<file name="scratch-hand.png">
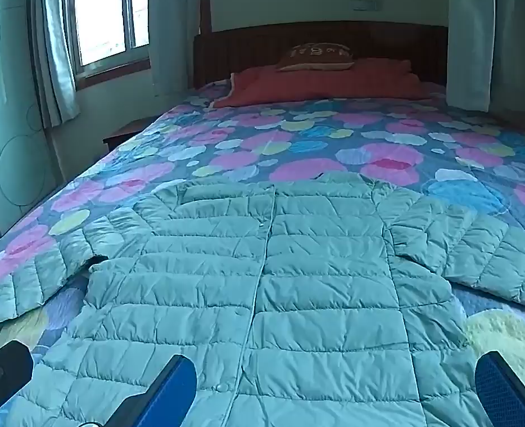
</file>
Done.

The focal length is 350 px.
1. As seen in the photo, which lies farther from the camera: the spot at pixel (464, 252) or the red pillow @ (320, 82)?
The red pillow @ (320, 82) is farther.
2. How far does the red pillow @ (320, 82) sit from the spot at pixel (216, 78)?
It's about 740 mm.
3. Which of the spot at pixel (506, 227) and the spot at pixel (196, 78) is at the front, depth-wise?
Pretty sure it's the spot at pixel (506, 227).
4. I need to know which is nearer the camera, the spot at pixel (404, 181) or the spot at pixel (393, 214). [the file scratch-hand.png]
The spot at pixel (393, 214) is the nearer one.
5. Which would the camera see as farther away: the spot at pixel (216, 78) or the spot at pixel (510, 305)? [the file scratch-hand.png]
I'd go with the spot at pixel (216, 78).
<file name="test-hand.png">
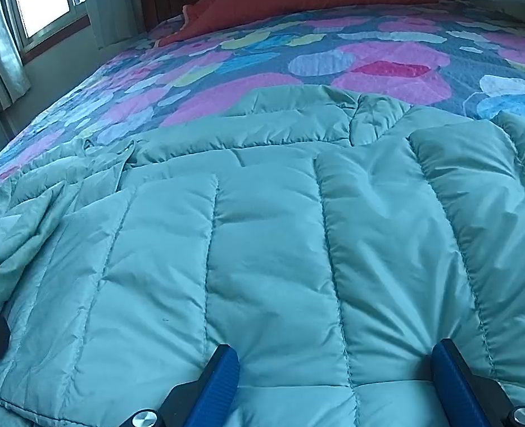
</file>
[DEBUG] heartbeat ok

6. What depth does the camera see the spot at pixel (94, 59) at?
Depth: 1690 mm.
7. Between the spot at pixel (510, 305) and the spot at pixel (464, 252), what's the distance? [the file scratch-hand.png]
approx 95 mm
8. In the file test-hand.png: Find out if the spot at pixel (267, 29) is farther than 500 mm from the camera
Yes.
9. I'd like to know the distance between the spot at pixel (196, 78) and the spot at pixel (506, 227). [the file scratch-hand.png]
About 1917 mm apart.
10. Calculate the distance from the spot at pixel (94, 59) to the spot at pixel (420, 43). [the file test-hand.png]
roughly 1879 mm
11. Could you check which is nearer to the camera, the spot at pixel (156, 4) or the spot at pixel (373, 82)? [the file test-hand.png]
That's the spot at pixel (373, 82).
